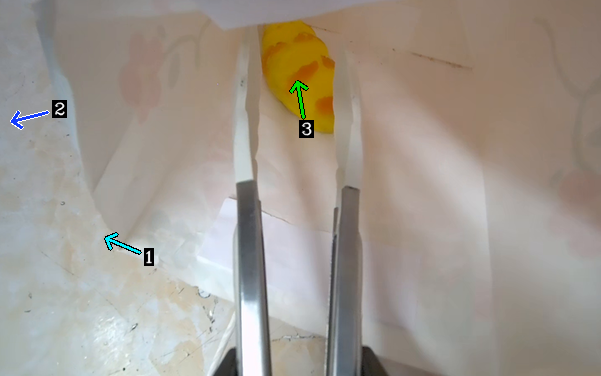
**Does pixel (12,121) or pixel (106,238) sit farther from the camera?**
pixel (12,121)

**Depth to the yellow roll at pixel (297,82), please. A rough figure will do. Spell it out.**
nine inches

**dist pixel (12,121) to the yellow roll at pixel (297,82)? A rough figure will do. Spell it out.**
nine inches

